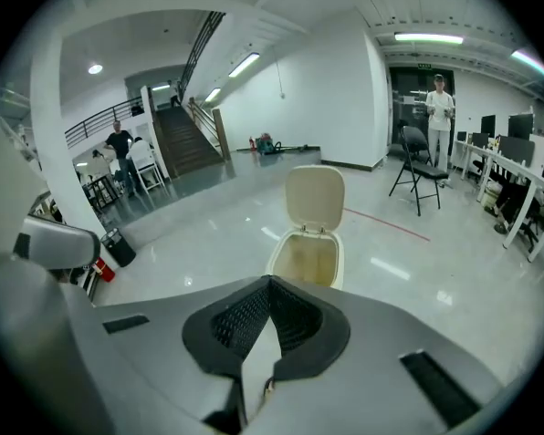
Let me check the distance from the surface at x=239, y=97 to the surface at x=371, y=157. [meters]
About 4.11 meters
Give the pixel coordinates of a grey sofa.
Not visible
